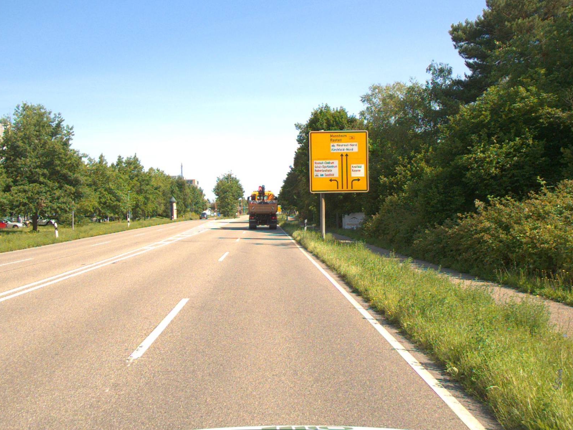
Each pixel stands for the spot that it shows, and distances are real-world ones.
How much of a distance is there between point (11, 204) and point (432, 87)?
3241 centimetres

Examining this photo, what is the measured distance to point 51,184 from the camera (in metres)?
54.6

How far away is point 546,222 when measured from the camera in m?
14.2

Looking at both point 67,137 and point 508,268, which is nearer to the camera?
point 508,268

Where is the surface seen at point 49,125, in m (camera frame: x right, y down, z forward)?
(-23.72, -8.47, 57.38)

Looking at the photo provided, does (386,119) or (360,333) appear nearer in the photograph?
(360,333)

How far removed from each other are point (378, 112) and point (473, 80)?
12.1m

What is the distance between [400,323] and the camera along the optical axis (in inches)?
309

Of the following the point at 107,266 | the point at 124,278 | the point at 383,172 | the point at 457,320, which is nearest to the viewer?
the point at 457,320

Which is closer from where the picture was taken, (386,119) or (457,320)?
(457,320)

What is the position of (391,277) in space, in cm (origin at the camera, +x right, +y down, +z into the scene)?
(194, 110, 1072)

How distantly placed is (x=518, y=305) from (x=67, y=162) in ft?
174

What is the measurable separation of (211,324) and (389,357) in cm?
264

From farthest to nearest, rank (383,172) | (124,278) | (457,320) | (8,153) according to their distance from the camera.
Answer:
1. (8,153)
2. (383,172)
3. (124,278)
4. (457,320)

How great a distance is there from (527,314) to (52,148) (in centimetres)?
5424

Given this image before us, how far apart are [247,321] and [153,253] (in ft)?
44.3

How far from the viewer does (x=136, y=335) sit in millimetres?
7120

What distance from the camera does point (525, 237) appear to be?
14.0m

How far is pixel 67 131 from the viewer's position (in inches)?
2192

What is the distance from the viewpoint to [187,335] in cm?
709

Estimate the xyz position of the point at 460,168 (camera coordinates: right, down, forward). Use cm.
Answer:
(656, -167, 2190)

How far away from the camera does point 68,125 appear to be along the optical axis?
55.7 meters

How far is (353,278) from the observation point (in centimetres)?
1223
